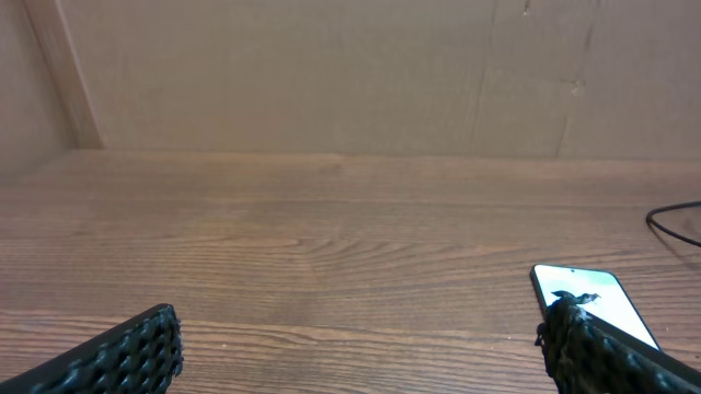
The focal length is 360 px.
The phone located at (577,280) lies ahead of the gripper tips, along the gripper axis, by 19.6 cm.
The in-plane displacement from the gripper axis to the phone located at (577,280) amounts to 21.4 cm right and 14.6 cm down.
